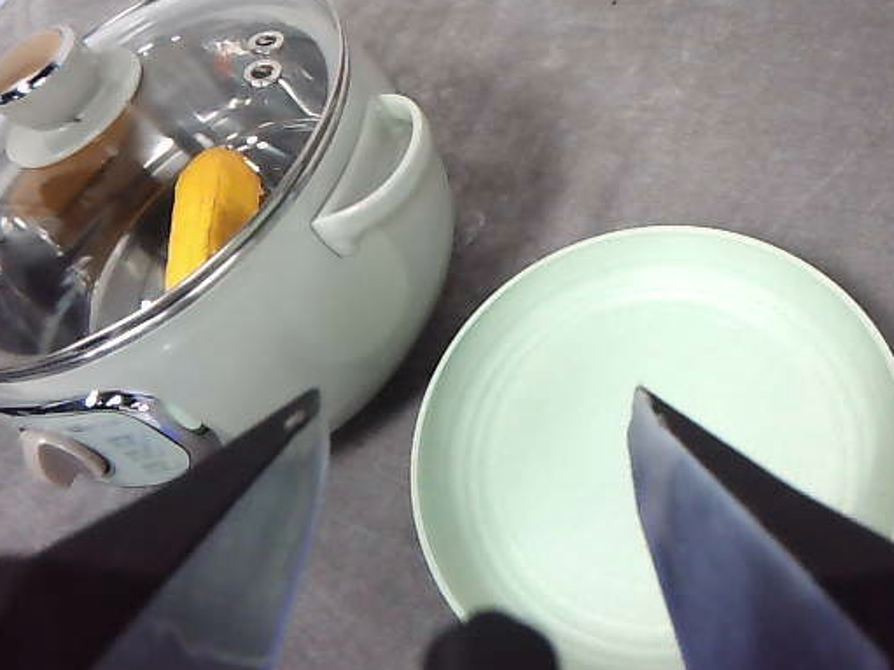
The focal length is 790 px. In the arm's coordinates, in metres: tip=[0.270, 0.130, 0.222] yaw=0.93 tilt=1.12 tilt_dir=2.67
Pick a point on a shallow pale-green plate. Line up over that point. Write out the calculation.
Shallow pale-green plate: at (781, 364)
Going straight down, the gripper lands: below the picture
Offset right in the picture ≈ 0.068 m
Offset up in the picture ≈ 0.117 m
Picture right, in the arm's axes = (cos(yaw), sin(yaw)) = (cos(0.93), sin(0.93)) = (0.598, 0.802)
Picture up, in the arm's axes = (-sin(yaw), cos(yaw)) = (-0.802, 0.598)
Move = offset right × picture right + offset up × picture up = 0.068 × (0.598, 0.802) + 0.117 × (-0.802, 0.598) = (-0.053, 0.125) m
New position = tip + move = (0.270, 0.130) + (-0.053, 0.125) = (0.217, 0.255) m
Length of the move = √((-0.053)² + 0.125²) = 0.136 m
Lined up before moving (within 0.02 m)? 0.136 ≥ 0.02, so no
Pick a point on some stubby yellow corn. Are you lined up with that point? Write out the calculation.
Stubby yellow corn: at (212, 210)
Going straight down, the gripper lands: below the picture
Offset right in the picture ≈ -0.188 m
Offset up in the picture ≈ 0.218 m
Picture right, in the arm's axes = (cos(yaw), sin(yaw)) = (cos(0.93), sin(0.93)) = (0.598, 0.802)
Picture up, in the arm's axes = (-sin(yaw), cos(yaw)) = (-0.802, 0.598)
Move = offset right × picture right + offset up × picture up = -0.188 × (0.598, 0.802) + 0.218 × (-0.802, 0.598) = (-0.287, -0.020) m
New position = tip + move = (0.270, 0.130) + (-0.287, -0.020) = (-0.017, 0.110) m
Length of the move = √((-0.287)² + (-0.020)²) = 0.288 m
Lined up (within 0.02 m)? 0.288 ≥ 0.02, so no
